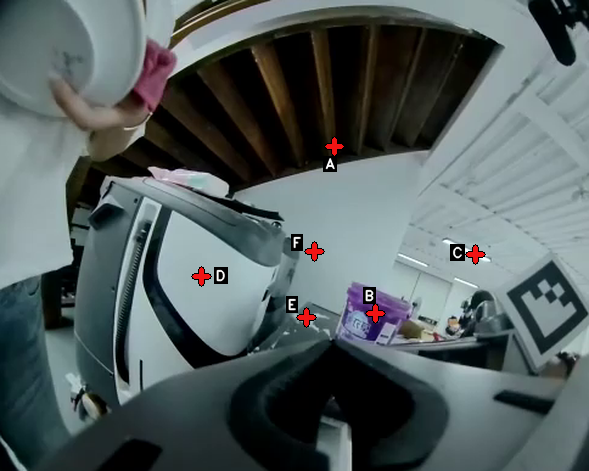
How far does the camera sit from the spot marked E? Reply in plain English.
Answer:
Along the camera's viewing axis, the spot marked E is 0.52 m out.
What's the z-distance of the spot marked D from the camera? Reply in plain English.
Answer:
As far as I can tell, the spot marked D is 0.44 m from the camera.
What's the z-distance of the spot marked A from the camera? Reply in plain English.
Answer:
The spot marked A has a depth from the camera of 1.56 m.
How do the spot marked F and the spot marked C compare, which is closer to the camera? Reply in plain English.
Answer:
Weighing the spot marked F against the spot marked C for camera distance, the nearer is the spot marked F.
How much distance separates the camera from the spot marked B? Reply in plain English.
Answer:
The range from the camera to the spot marked B is 0.35 m.
